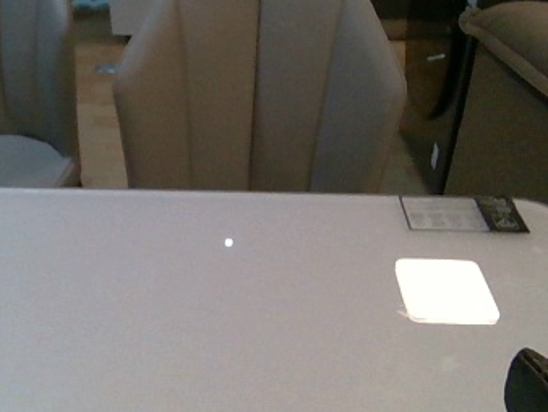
What depth does the camera see the spot at (282, 7) at?
[A] 1022 mm [B] 2197 mm [C] 475 mm [D] 221 mm
Answer: [A]
is the camera less than 1000 mm away from the spot at (216, 305)
[A] Yes [B] No
Answer: [A]
In this image, is the spot at (218, 347) over 1200 mm away from the camera?
[A] Yes [B] No
Answer: [B]
Where along the depth axis is the spot at (349, 372), counting from the camera?
[A] 1451 mm [B] 918 mm [C] 581 mm
Answer: [C]
What distance is the spot at (344, 331) from the camera at?
[A] 627 mm [B] 1116 mm [C] 352 mm [D] 198 mm
Answer: [A]
